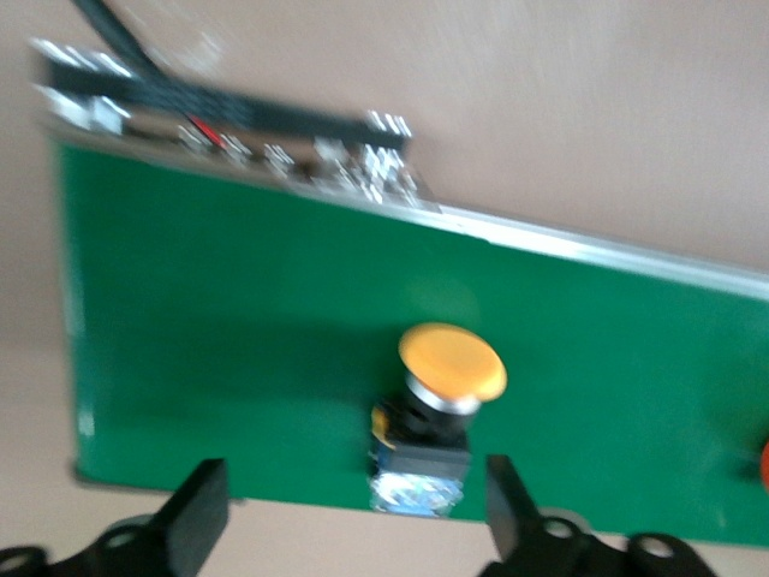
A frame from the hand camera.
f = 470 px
Input: From where this photo was taken, how far away is the yellow-capped button? Answer in cm. Roughly is fine.
Output: 18
Input: How wide does the hand have to open to take the yellow-capped button? Answer in cm. Roughly is fine.
Output: 4
